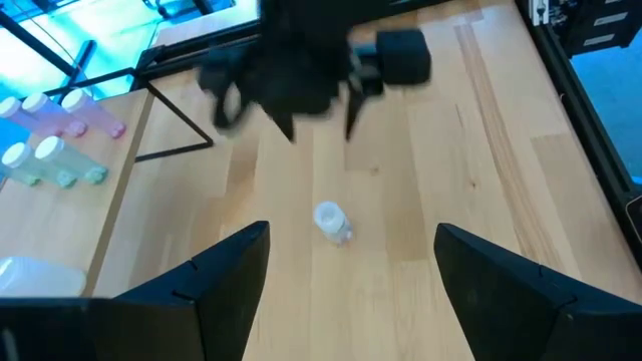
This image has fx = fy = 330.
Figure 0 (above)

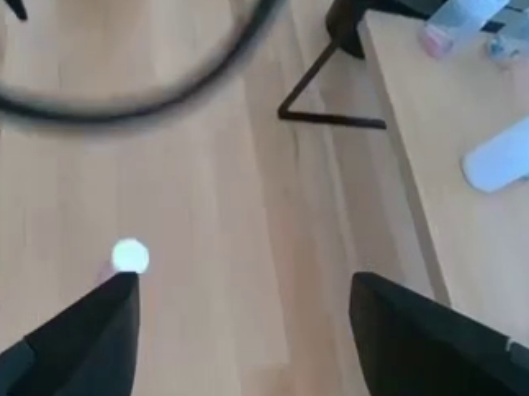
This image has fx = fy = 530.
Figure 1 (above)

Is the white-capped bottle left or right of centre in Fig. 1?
Right

